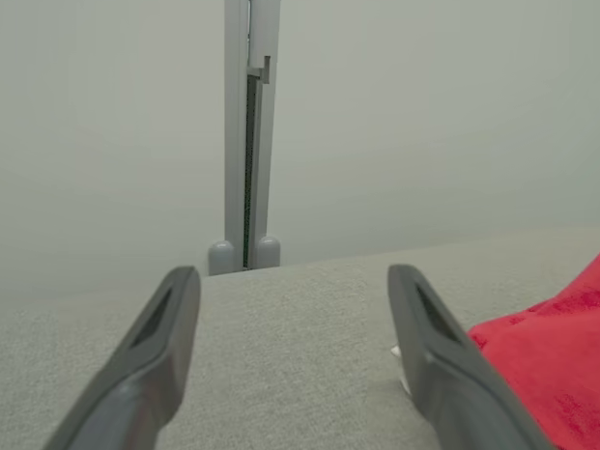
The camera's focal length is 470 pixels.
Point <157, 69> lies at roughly 58 cm from the camera.
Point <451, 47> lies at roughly 71 cm from the camera.
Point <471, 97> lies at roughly 76 cm from the camera.
